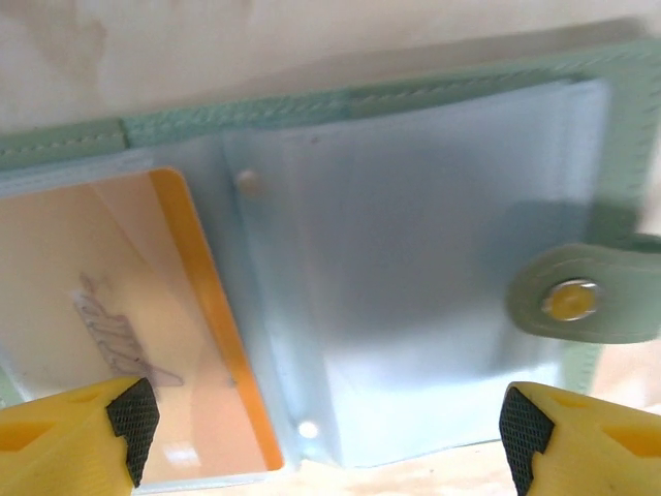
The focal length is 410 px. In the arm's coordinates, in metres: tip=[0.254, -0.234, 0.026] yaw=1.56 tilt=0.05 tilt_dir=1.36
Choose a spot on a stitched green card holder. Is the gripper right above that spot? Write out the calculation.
Stitched green card holder: at (310, 109)
Where the gripper would land: (325, 372)
Error right in the image: about -0.003 m
Error up in the image: about 0.063 m
Image right, in the arm's axes = (cos(yaw), sin(yaw)) = (cos(1.56), sin(1.56)) = (0.011, 1.000)
Image up, in the arm's axes = (-sin(yaw), cos(yaw)) = (-1.000, 0.011)
Move = error right * image right + error up * image up = -0.003 * (0.011, 1.000) + 0.063 * (-1.000, 0.011) = (-0.063, -0.002) m
Goal = tip + move = (0.254, -0.234) + (-0.063, -0.002) = (0.191, -0.236) m
Length of the move = sqrt((-0.063)^2 + (-0.002)^2) = 0.063 m
Lined up (within 0.02 m)? 0.063 >= 0.02, so no
